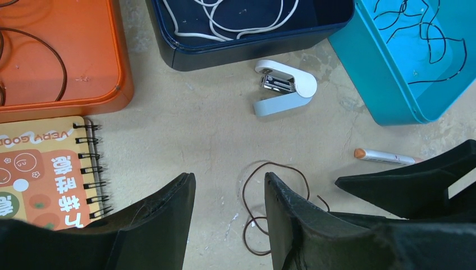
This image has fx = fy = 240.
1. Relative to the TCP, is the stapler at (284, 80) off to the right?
Yes
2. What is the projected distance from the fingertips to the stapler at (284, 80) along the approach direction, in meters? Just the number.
0.129
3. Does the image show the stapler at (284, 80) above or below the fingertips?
Above
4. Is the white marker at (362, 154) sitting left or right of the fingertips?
right
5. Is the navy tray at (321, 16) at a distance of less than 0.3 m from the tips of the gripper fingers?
Yes
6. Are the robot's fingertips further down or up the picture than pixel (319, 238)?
Up
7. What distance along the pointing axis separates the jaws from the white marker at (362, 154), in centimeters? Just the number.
10.1
